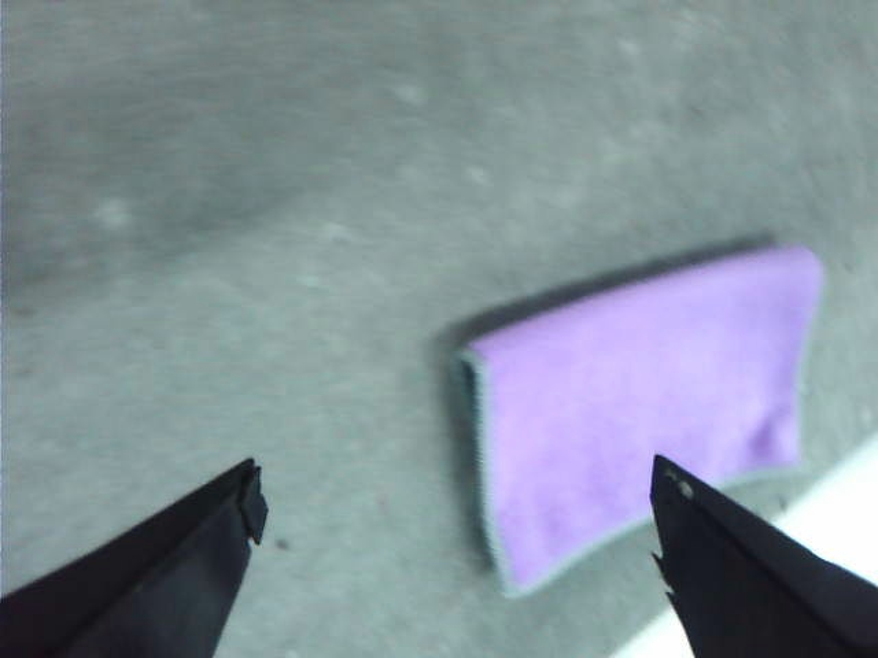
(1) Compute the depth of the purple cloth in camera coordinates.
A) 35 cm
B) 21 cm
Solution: A
